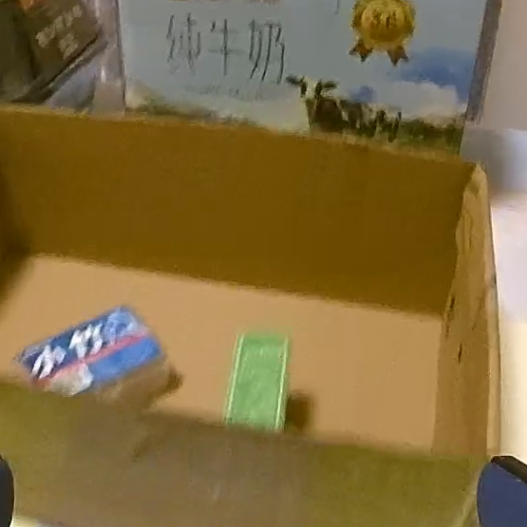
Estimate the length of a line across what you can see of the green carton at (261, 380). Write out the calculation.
Actual size ≈ 3.1 cm
Opposite edges: (230, 376), (288, 384)
Apparent size = √((288 − 230)² + (384 − 376)²) = 59 px
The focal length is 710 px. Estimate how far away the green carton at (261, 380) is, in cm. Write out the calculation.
Depth = focal length × actual size / apparent size = 710 × 3.1 / 59 = 37.3 cm
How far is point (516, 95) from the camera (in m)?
1.17
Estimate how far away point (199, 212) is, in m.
0.46
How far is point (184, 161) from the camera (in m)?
0.44
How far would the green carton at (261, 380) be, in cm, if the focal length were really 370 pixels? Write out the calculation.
Depth = focal length × actual size / apparent size = 370 × 3.1 / 59 = 19.4 cm
